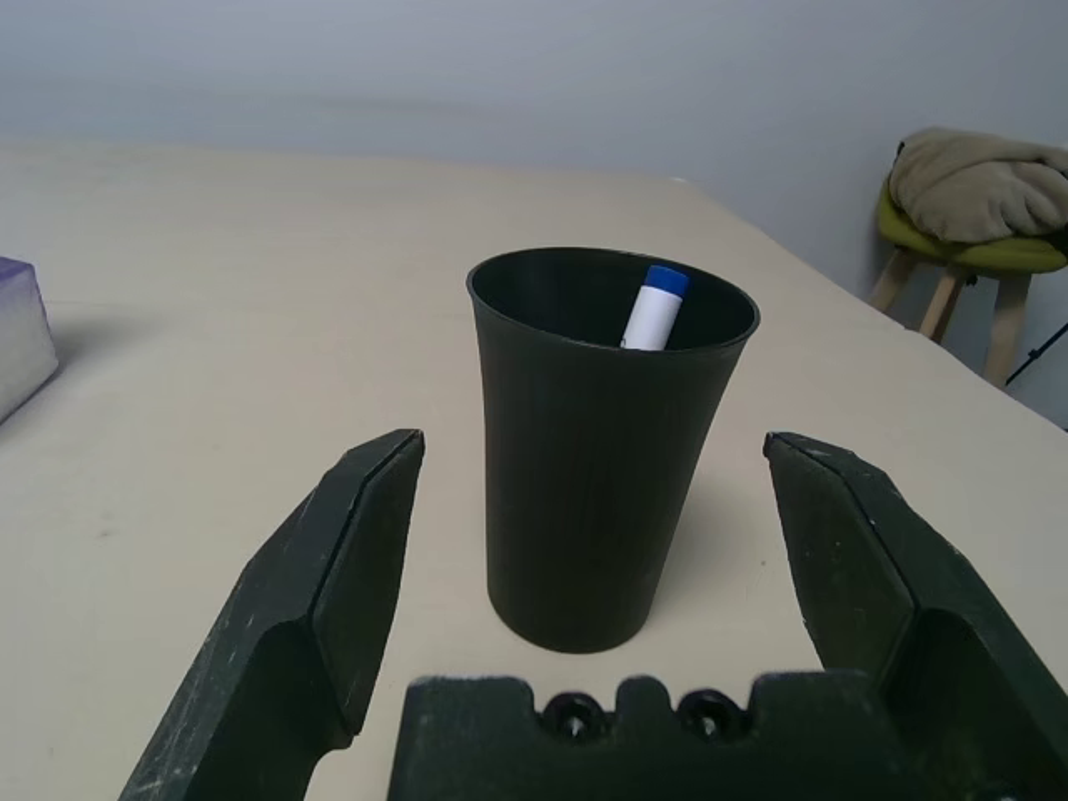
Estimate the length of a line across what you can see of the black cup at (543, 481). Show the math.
Real size ≈ 12.9 cm
Edges: (495, 610), (630, 254)
Size in the image = √((630 − 495)² + (610 − 254)²) = 381 px
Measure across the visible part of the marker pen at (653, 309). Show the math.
Real size ≈ 1.4 cm
Edges: (634, 303), (675, 317)
Size in the image = √((675 − 634)² + (317 − 303)²) = 43 px
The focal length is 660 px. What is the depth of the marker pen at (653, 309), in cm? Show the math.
Depth = focal length × real size / size in the image = 660 × 1.4 / 43 = 21.5 cm
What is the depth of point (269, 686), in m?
0.073
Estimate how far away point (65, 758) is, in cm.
17.3
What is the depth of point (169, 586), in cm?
22.7
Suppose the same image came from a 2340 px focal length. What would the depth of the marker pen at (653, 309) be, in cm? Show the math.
Depth = focal length × real size / size in the image = 2340 × 1.4 / 43 = 76.2 cm
